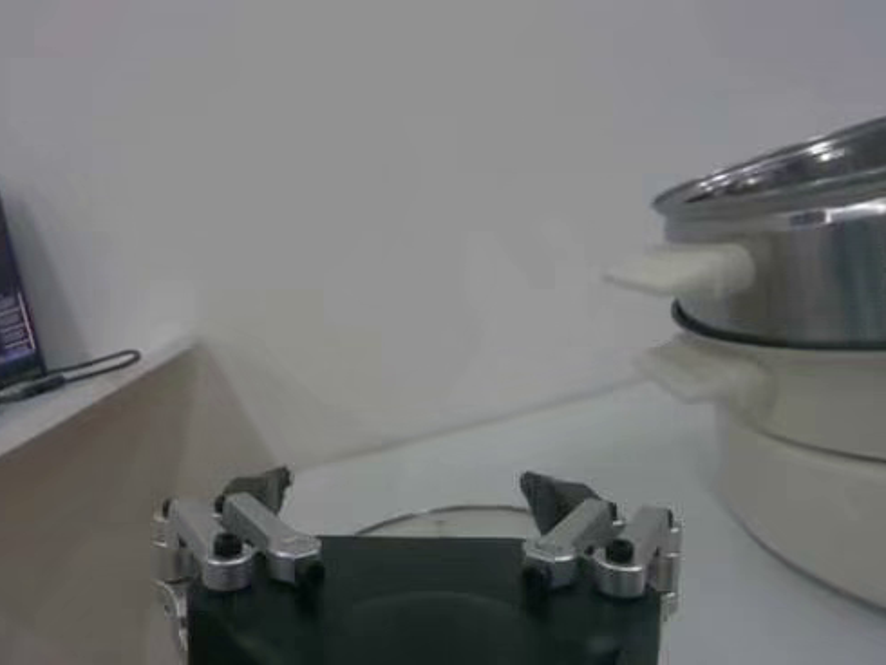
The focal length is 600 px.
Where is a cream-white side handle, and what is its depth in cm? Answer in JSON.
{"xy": [680, 271], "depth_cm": 29.4}
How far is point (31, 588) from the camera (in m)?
0.841
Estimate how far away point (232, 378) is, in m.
0.730
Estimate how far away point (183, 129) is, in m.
0.675
